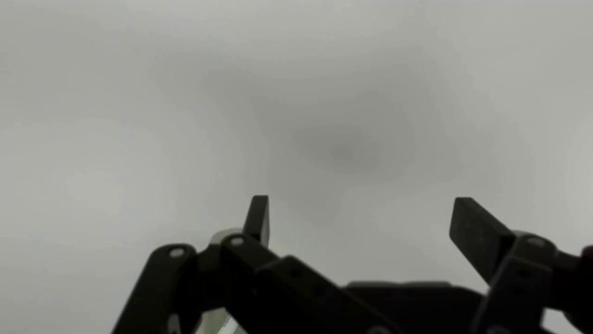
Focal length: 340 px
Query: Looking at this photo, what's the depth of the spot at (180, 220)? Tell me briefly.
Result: Depth: 0.399m.
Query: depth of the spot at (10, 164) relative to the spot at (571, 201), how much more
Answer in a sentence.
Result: It's 0.106m deeper.
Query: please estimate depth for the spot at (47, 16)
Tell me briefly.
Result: 0.360m, roughly.
